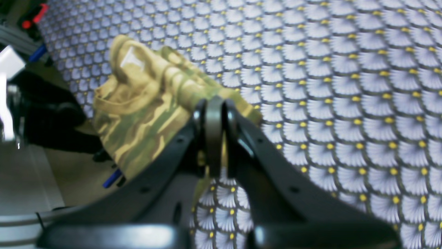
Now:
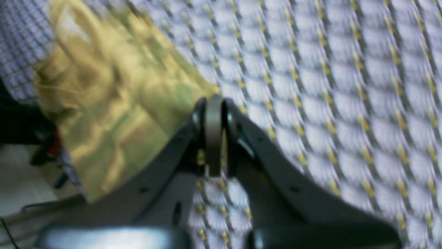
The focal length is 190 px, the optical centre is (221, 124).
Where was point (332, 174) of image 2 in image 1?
[394, 186]
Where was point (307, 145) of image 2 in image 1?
[368, 157]
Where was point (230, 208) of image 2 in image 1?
hidden
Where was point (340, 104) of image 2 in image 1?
[400, 121]
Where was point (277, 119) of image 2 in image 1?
[337, 132]
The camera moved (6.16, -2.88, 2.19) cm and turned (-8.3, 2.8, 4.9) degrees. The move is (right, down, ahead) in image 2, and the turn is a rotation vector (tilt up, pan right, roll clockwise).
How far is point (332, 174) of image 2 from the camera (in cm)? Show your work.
In image 1: (394, 186)
Lens distortion: small
Corrected for the turn = (394, 186) rotated by (8.3, -2.8, -4.9) degrees = (376, 142)
Shift in x = 376 − 332 = 44 px
Pixels from centre = 376 − 221 = 155 px
Depth = (focal length × move right − pixels from centre × move ahead) / shift = (190 × 6.16 − 155 × 2.19) / 44 = (1170.4 − 339.45) / 44 = 830.95 / 44 = 18.9 cm
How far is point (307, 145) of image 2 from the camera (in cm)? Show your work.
In image 1: (368, 157)
Lens distortion: small
Corrected for the turn = (368, 157) rotated by (8.3, -2.8, -4.9) degrees = (353, 117)
Shift in x = 353 − 307 = 46 px
Pixels from centre = 353 − 221 = 132 px
Depth = (focal length × move right − pixels from centre × move ahead) / shift = (190 × 6.16 − 132 × 2.19) / 46 = (1170.4 − 289.08) / 46 = 881.32 / 46 = 19.2 cm
